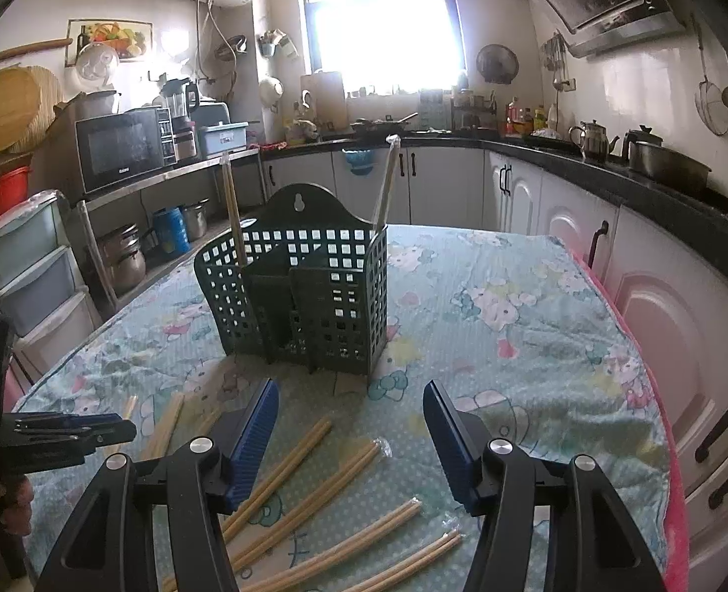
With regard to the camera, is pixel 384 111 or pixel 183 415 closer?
pixel 183 415

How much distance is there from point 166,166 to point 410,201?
1220mm

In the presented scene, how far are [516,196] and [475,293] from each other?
31.58 inches

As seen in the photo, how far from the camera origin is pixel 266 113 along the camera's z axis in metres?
1.734

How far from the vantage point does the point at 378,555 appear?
0.132m

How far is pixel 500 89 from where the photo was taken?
155.2cm

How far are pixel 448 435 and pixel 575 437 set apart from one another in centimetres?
18.2

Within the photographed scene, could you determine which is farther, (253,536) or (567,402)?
(567,402)

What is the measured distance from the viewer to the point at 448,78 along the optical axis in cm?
167.4

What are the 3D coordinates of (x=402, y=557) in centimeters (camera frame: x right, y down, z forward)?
(2.5, 15.2, 12.9)

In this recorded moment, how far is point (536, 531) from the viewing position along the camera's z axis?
0.126m

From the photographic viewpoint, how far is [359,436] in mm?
215

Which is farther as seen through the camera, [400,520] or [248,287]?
[248,287]

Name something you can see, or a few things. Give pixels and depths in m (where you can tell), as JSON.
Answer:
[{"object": "Hello Kitty cloth", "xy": [528, 332], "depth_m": 0.304}, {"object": "black counter", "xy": [627, 182]}, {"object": "microwave", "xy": [120, 152], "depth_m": 0.711}, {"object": "dark green perforated utensil holder", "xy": [303, 291], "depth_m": 0.243}]

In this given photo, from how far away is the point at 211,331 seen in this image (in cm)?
34.9

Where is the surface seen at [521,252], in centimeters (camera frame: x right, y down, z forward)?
(28.2, -8.0, 49.5)

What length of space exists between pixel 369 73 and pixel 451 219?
1.270 m

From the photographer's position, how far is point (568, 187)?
54.0 cm
